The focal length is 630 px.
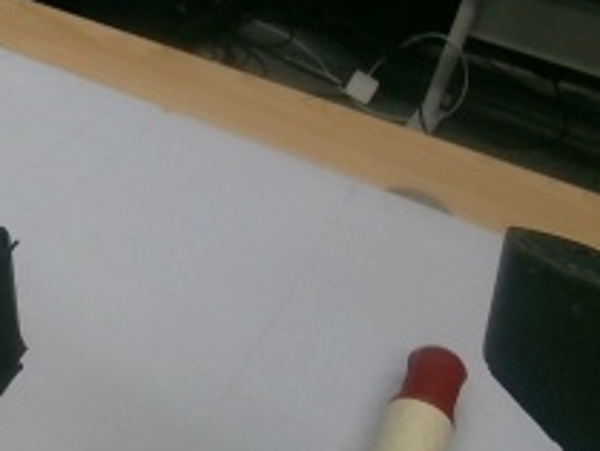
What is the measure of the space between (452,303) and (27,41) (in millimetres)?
346

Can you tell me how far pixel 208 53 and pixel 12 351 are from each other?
1777 millimetres

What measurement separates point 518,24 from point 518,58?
0.323 m

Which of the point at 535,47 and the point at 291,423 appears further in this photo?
the point at 535,47

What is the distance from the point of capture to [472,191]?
389 mm

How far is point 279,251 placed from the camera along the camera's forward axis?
29.7 centimetres

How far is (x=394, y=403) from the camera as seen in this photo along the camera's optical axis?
22.3 centimetres

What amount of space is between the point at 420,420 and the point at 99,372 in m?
0.118

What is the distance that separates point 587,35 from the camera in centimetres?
151.7

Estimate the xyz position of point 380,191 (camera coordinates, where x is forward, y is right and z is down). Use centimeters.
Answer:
(34.3, 4.1, -1.8)

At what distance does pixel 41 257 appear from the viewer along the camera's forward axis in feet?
0.877

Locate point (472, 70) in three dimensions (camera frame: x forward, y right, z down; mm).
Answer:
(1883, 478, -440)

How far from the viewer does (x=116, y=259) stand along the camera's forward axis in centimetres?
27.4

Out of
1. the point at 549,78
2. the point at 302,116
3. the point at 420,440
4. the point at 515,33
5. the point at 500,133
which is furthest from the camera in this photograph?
the point at 549,78

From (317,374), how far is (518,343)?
161 mm

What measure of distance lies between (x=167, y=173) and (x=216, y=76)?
0.141m

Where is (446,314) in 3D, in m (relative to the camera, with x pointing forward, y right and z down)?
(0.286, 0.063, 0.039)

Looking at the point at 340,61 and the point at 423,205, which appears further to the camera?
the point at 340,61

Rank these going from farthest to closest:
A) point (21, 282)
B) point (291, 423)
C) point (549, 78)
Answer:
point (549, 78) → point (21, 282) → point (291, 423)

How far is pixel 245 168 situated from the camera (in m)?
0.339

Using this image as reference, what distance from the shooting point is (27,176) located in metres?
0.305

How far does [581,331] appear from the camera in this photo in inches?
3.36

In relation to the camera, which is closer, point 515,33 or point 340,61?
point 515,33
